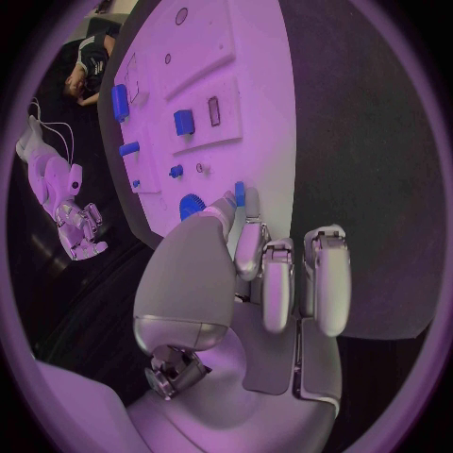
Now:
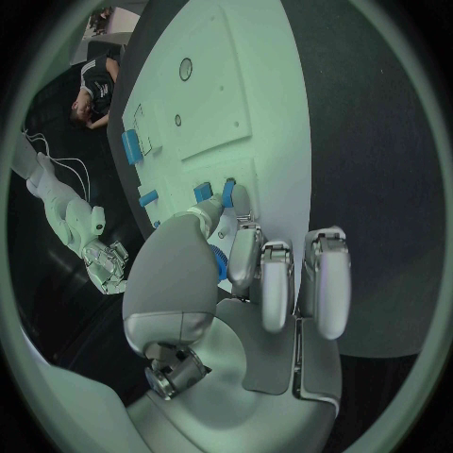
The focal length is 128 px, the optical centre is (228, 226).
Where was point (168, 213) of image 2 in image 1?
[149, 168]
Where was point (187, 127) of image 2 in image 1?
[175, 63]
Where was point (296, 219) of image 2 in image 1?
[283, 134]
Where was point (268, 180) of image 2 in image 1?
[251, 95]
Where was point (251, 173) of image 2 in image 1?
[233, 87]
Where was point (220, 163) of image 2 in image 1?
[203, 86]
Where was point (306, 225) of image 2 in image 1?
[294, 140]
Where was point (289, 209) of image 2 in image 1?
[274, 124]
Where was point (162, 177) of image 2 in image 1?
[146, 126]
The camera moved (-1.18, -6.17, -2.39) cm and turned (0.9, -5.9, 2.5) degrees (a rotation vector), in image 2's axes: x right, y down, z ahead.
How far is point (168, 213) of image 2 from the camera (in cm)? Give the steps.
In image 1: (149, 168)
Lens distortion: too large to triangulate
Estimated depth: about 25.0 cm
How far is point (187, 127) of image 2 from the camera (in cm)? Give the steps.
In image 1: (175, 63)
Lens distortion: too large to triangulate
Estimated depth: about 13.1 cm
